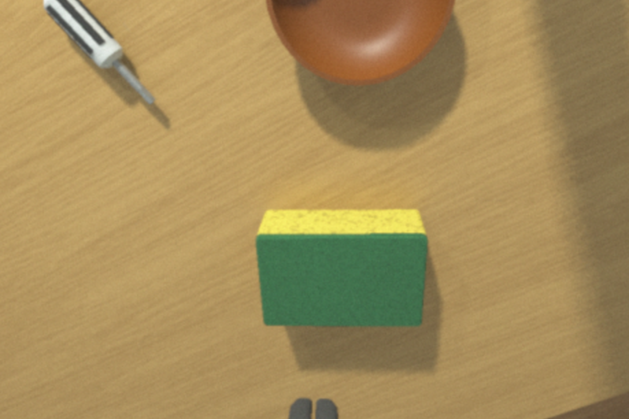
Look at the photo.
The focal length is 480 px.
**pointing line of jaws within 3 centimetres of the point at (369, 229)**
No

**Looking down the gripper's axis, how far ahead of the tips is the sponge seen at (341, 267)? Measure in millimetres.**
182 millimetres

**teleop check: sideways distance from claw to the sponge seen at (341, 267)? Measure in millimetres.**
Right: 11 millimetres

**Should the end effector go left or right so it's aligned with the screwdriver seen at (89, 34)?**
Left

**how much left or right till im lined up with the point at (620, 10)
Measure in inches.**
Right: 6.6 inches

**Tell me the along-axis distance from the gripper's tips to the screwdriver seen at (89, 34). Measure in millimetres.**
210 millimetres

